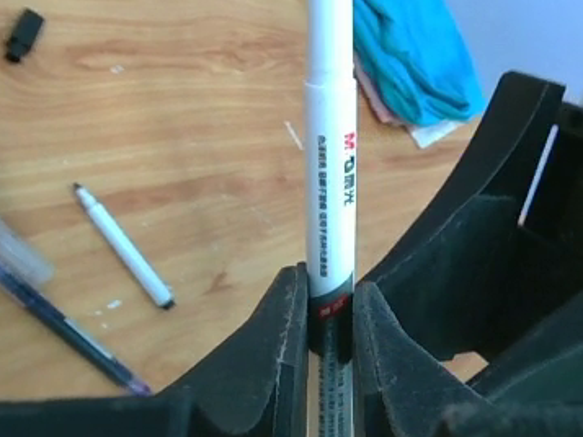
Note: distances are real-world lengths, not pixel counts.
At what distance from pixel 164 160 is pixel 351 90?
30.8cm

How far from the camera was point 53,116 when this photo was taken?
0.365 meters

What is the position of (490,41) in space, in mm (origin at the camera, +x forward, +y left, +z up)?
(828, -265, 236)

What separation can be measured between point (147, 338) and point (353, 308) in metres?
0.253

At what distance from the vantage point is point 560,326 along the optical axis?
0.148m

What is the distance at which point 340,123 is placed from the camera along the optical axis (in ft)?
0.387

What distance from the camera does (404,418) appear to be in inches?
2.71

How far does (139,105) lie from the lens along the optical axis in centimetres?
41.2

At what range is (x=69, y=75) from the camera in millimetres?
383

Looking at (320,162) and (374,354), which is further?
(320,162)

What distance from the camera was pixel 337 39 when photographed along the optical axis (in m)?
0.113

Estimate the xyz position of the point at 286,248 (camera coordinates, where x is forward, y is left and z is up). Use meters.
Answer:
(0.462, 0.003, -0.022)

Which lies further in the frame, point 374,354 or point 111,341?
point 111,341

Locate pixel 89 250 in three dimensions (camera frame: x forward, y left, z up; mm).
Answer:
(352, 109, -17)

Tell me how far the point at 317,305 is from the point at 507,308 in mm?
106

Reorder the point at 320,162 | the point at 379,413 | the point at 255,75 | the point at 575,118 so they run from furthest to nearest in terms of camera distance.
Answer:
the point at 255,75, the point at 575,118, the point at 320,162, the point at 379,413

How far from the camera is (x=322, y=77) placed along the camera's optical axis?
0.115 m

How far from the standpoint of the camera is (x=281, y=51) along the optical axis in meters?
0.542

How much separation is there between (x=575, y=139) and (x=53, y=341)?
10.11 inches

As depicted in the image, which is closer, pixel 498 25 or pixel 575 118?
pixel 575 118

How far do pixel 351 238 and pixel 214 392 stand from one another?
56 mm

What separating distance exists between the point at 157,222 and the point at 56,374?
0.109 meters

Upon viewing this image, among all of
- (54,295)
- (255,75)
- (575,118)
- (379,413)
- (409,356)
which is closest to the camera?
(379,413)
